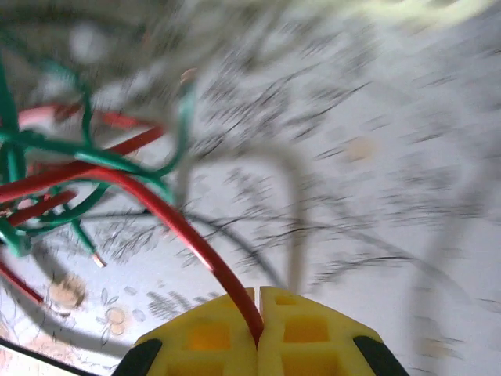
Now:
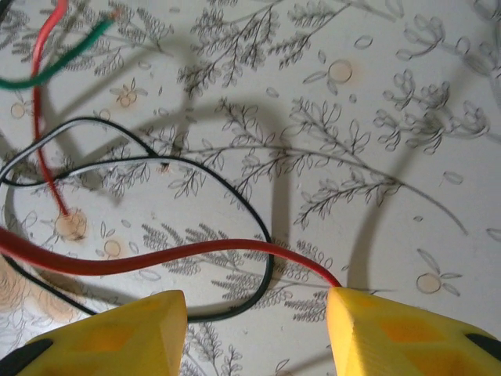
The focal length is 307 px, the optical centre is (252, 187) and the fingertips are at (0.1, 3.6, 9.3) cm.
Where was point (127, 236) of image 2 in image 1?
[131, 303]
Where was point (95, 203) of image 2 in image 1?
[95, 269]
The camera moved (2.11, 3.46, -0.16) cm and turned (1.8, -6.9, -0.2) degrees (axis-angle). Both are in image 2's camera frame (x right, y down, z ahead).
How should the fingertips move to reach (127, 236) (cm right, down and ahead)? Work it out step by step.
In image 1: (131, 303)
Lens distortion: small
With the camera's turn undone = (131, 303) rotated by (-1.8, 6.9, 0.2) degrees = (170, 309)
Shift in y = 309 − 236 = 73 px
Pixels from centre = 309 − 187 = 122 px
Depth = (focal length × move down − pixels from centre × move ahead) ÷ shift = (307 × 3.46 − 122 × (-0.16)) ÷ 73 = (1062.22 − (-19.52)) ÷ 73 = 1081.74 ÷ 73 = 14.8 cm
Right of the camera = (x − centre x) × depth ÷ focal length = (127 − 252) × 14.8 ÷ 307 = -6.0 cm
Down from the camera = (y − centre y) × depth ÷ focal length = (236 − 187) × 14.8 ÷ 307 = 2.4 cm
Offset = (right, down, depth) − fingertips = (-6.0, 2.4, 14.8) − (0.1, 3.6, 9.3) = (-6.1, -1.2, 5.5) cm
If I closed now, would that point be between the fingertips? no
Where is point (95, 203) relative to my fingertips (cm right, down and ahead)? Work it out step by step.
In image 1: (95, 269)
Lens distortion: small
With the camera's turn undone = (95, 269) rotated by (-1.8, 6.9, 0.2) degrees = (138, 274)
Shift in y = 274 − 203 = 71 px
Pixels from centre = 274 − 187 = 87 px
Depth = (focal length × move down − pixels from centre × move ahead) ÷ shift = (307 × 3.46 − 87 × (-0.16)) ÷ 71 = (1062.22 − (-13.92)) ÷ 71 = 1076.14 ÷ 71 = 15.2 cm
Right of the camera = (x − centre x) × depth ÷ focal length = (95 − 252) × 15.2 ÷ 307 = -7.8 cm
Down from the camera = (y − centre y) × depth ÷ focal length = (203 − 187) × 15.2 ÷ 307 = 0.8 cm
Offset = (right, down, depth) − fingertips = (-7.8, 0.8, 15.2) − (0.1, 3.6, 9.3) = (-7.9, -2.8, 5.9) cm
If I closed now, would that point be between the fingertips? no
